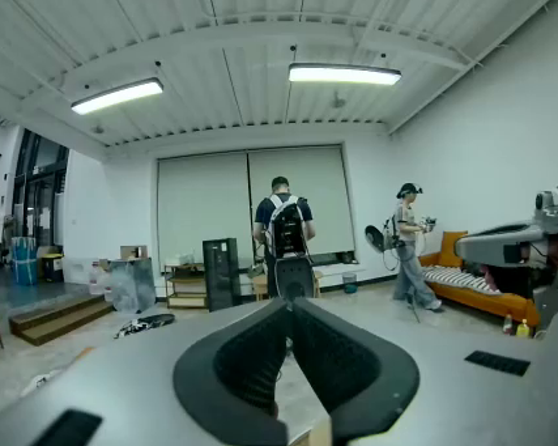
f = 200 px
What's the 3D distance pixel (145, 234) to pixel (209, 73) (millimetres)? 2858 mm.
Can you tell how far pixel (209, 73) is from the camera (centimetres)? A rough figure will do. 185 cm.
